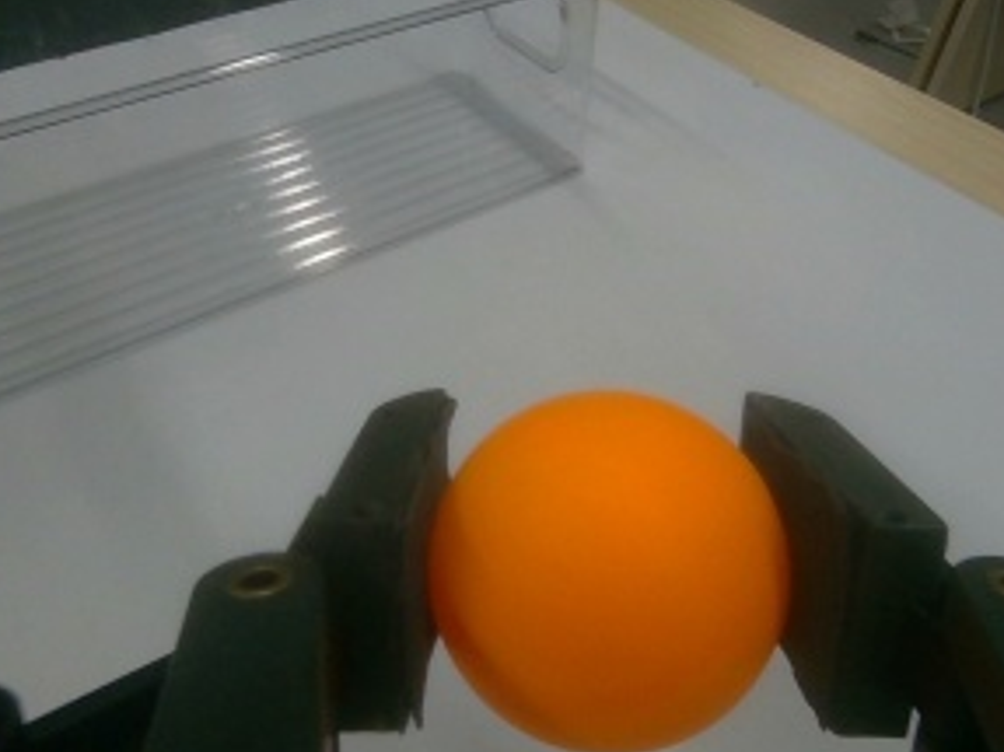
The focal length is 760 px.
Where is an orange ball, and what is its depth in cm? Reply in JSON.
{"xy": [610, 564], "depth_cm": 6.4}
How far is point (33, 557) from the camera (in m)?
0.182
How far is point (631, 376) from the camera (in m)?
0.224
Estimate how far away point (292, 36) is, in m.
0.286
